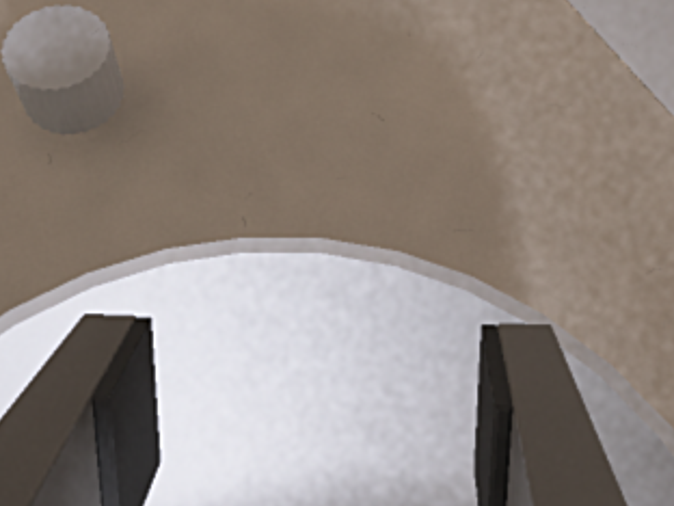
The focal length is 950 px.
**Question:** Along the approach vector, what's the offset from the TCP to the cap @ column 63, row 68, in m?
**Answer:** around 0.121 m

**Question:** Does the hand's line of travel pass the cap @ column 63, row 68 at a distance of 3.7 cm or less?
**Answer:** no

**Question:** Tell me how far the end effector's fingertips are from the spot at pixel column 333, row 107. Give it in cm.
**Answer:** around 14.3 cm

